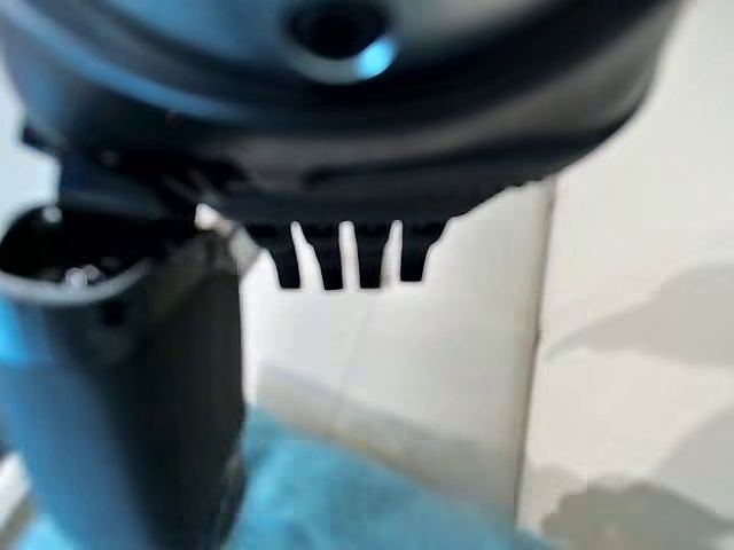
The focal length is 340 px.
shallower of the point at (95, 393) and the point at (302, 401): point at (95, 393)
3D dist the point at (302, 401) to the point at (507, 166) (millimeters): 321
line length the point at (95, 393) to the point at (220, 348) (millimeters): 31
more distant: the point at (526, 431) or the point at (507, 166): point at (526, 431)
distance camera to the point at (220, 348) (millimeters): 94
